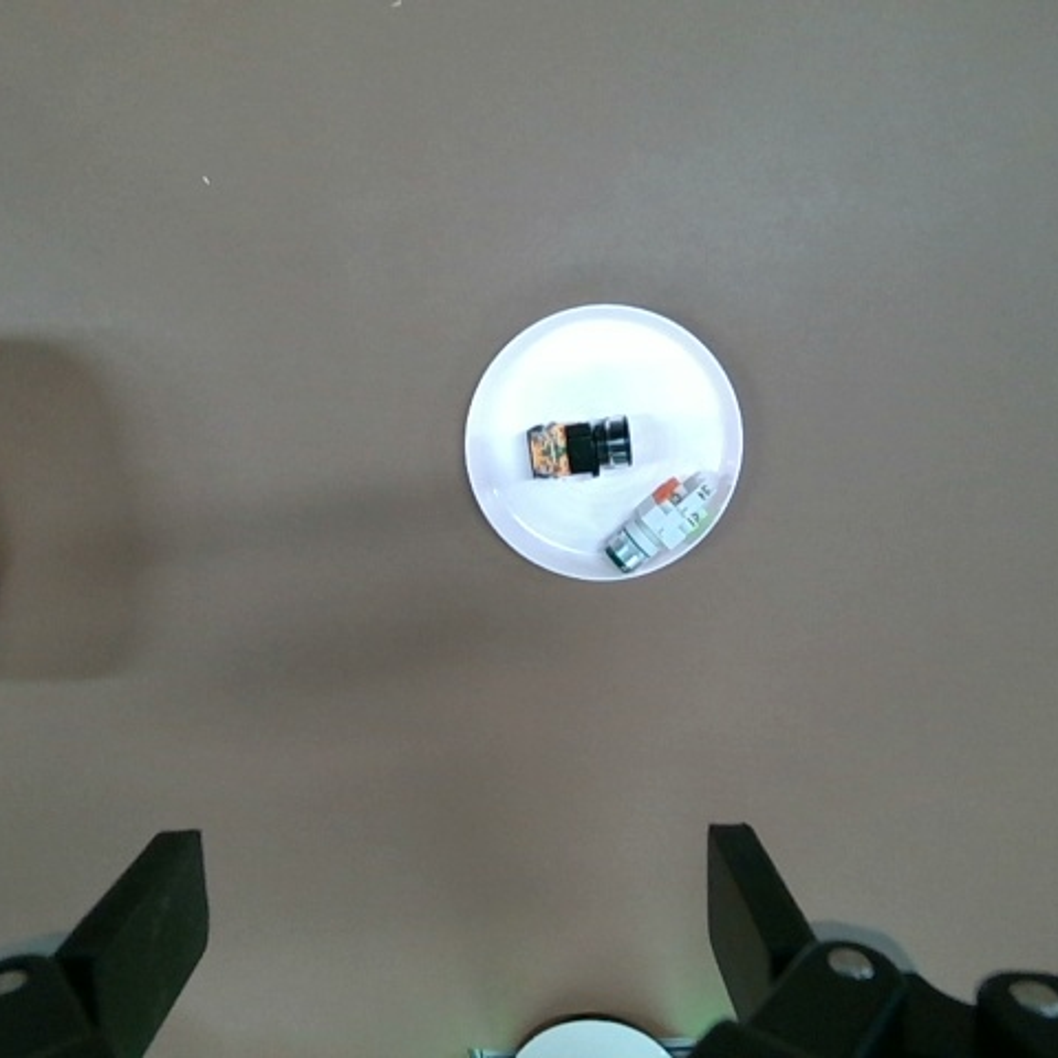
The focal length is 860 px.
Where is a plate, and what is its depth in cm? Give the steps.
Location: (549, 364)
Edges: (466, 444), (741, 444)
Apparent span = 741 − 466 = 275 px
True span ≈ 18.5 cm
Distance = focal length × true span ÷ apparent span = 860 × 18.5 ÷ 275 = 57.9 cm
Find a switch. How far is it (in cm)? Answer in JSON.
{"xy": [583, 450], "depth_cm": 56.1}
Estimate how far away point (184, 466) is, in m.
0.610
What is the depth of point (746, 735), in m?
0.626
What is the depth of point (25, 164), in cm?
57.1
